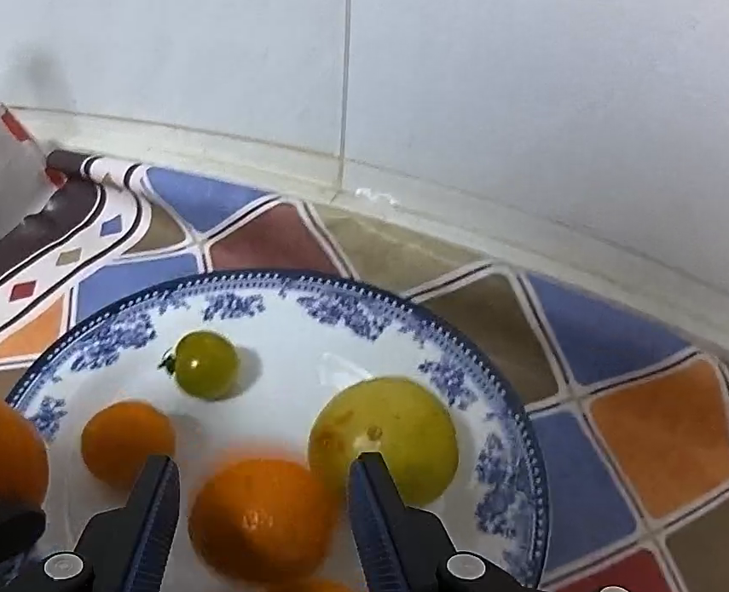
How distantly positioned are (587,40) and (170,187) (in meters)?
0.23

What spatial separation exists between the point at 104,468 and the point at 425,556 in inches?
5.16

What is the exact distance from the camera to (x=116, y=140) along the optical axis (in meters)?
0.30

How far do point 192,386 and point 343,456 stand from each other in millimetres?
78

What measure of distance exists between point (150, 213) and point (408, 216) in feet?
0.51

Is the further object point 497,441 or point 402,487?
point 497,441

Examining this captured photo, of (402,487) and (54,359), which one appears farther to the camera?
(54,359)

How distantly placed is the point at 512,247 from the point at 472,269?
0.03 m

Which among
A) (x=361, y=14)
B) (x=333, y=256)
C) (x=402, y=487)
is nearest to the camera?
(x=402, y=487)

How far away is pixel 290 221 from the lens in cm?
25.8

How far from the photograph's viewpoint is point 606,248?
0.23 meters

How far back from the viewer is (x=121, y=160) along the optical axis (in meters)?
0.29

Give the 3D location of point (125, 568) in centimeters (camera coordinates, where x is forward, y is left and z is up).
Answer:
(6.8, 3.6, -4.3)

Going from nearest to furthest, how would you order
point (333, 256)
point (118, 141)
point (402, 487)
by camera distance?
point (402, 487)
point (333, 256)
point (118, 141)

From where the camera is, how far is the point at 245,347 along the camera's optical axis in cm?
23.1

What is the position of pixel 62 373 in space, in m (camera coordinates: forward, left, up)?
(0.197, 0.128, -0.033)

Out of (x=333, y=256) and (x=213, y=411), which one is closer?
(x=213, y=411)

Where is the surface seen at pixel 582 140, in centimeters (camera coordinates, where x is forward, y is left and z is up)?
(21.0, -9.8, 6.8)

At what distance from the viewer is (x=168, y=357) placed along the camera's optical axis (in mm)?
200

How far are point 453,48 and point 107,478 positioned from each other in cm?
22.1

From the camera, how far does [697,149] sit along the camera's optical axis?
0.618 feet

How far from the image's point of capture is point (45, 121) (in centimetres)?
32.0

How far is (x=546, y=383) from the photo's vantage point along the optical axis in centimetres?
23.3
